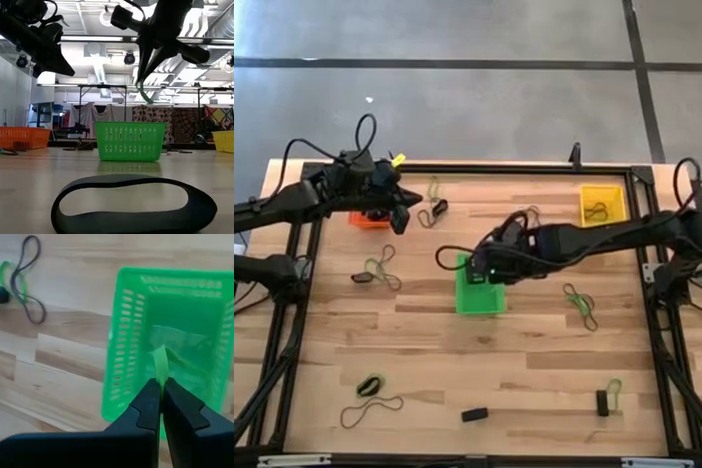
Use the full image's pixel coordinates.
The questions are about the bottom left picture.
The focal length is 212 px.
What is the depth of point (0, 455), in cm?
3.5
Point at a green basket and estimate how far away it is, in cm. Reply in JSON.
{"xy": [125, 396], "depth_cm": 24.6}
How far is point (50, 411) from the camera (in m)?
0.314
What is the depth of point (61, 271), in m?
0.290
